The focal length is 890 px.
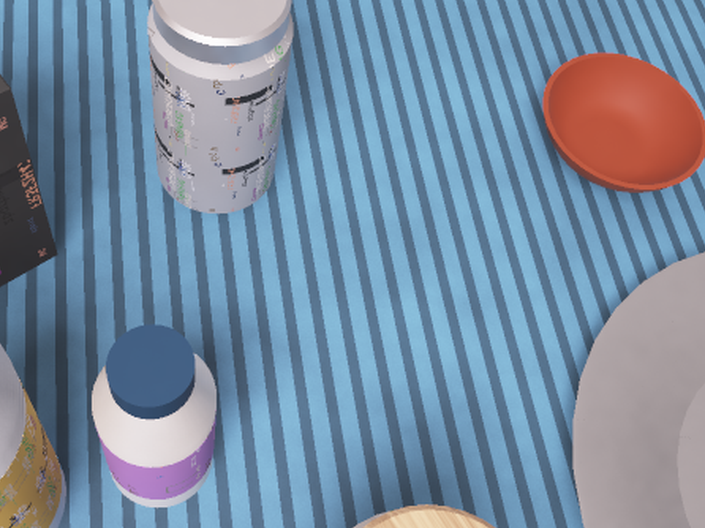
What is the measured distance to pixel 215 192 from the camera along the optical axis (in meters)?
0.43

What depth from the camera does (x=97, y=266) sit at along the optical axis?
0.43 m

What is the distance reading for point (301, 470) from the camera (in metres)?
0.40

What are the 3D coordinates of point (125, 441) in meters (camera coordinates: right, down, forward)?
(-0.081, 0.063, 0.316)

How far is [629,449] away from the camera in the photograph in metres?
0.42

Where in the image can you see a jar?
[218,73]

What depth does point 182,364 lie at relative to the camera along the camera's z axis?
11.95 inches

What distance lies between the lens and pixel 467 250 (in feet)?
1.55

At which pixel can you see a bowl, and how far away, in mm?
(623, 122), 525 mm

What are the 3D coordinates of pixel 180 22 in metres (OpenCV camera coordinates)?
(-0.068, -0.095, 0.345)

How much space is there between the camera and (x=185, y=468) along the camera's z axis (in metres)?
0.35

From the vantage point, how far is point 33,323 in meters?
0.42
